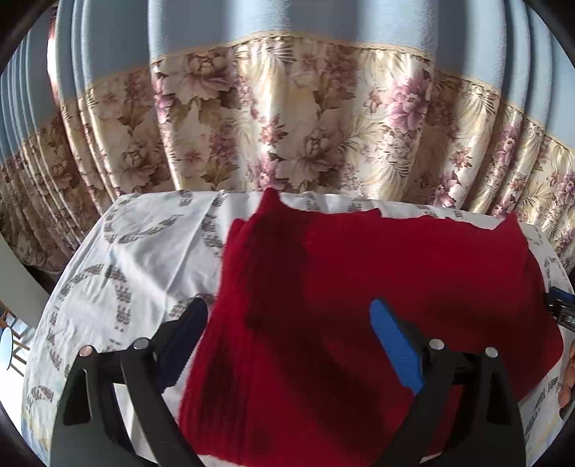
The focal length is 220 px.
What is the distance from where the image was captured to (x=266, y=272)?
17.1 cm

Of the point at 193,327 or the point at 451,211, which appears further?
the point at 451,211

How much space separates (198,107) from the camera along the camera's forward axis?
394 millimetres

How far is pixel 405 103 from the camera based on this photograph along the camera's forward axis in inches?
11.41

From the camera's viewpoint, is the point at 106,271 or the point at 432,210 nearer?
the point at 106,271

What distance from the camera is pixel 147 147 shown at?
1.558 feet

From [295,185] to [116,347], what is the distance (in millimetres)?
423

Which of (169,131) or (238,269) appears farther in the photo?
(169,131)

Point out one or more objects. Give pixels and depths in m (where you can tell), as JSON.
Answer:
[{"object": "red knit sweater", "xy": [359, 287]}, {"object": "floral curtain", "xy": [287, 125], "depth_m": 0.362}]

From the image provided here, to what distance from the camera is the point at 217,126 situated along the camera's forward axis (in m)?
0.451

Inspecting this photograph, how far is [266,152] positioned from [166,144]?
0.791 ft

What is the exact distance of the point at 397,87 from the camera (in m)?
0.282

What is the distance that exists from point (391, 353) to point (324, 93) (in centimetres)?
44.1

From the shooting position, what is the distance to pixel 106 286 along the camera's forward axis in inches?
7.98

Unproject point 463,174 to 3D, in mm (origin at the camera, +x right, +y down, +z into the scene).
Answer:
(388, -136, 363)

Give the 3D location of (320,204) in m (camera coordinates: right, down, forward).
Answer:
(0.044, -0.043, 0.303)

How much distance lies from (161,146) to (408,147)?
608 millimetres
